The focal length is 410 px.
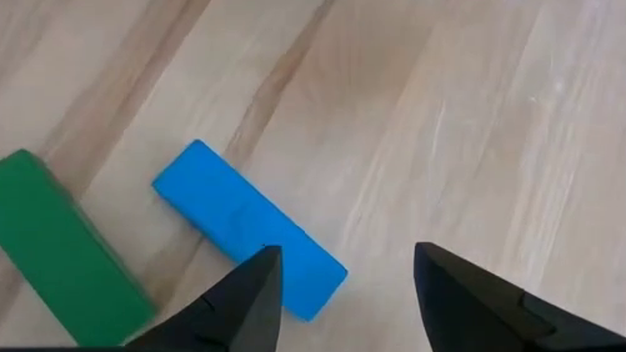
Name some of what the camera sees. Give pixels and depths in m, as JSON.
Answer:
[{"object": "green block", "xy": [56, 247], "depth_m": 0.129}, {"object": "blue block", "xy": [249, 227], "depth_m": 0.143}]

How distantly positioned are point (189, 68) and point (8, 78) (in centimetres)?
6.6

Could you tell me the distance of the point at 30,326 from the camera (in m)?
0.134

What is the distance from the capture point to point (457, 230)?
176mm

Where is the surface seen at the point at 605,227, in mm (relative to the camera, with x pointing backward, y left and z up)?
(-193, -139, -25)

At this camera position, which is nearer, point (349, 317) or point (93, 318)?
point (93, 318)

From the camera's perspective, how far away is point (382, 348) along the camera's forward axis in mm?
158

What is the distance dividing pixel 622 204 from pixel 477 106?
0.087 metres

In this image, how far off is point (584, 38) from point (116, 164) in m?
0.236

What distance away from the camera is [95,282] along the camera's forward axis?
12.9 centimetres

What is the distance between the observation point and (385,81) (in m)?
0.185

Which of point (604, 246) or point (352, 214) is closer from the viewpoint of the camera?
point (352, 214)

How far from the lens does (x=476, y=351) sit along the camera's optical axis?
0.231 ft

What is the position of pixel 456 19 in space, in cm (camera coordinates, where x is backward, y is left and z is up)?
(-20.1, -7.0, 7.6)

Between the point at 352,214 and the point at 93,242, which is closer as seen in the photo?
the point at 93,242

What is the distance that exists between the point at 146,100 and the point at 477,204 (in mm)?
147

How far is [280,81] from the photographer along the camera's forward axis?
0.174 meters

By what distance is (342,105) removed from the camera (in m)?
0.177
